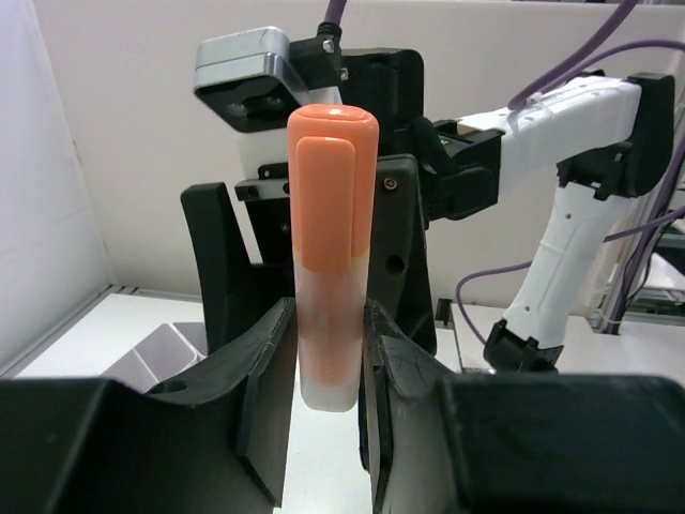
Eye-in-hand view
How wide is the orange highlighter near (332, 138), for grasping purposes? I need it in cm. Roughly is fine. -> Measured across, the orange highlighter near (332, 138) comes to 2cm.
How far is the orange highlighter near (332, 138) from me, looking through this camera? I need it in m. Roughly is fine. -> The orange highlighter near (332, 138) has a depth from the camera of 0.11m.
